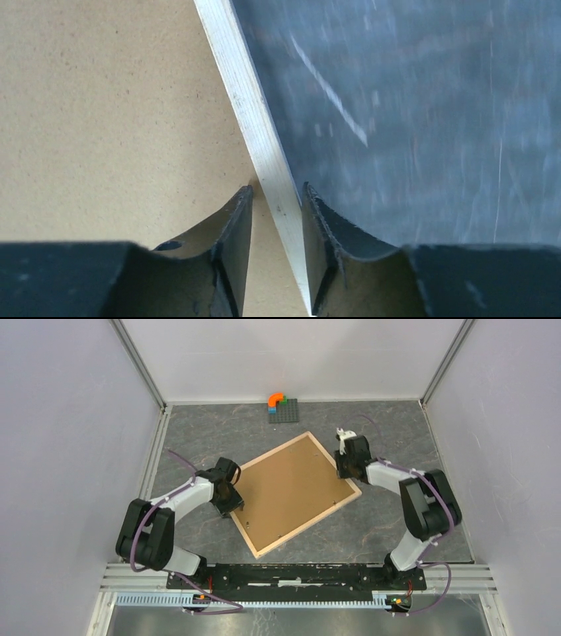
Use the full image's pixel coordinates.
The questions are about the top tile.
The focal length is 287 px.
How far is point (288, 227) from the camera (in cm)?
15.9
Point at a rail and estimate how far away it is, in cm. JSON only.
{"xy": [244, 98], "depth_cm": 14.5}
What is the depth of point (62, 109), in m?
0.156
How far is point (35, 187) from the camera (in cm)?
16.5
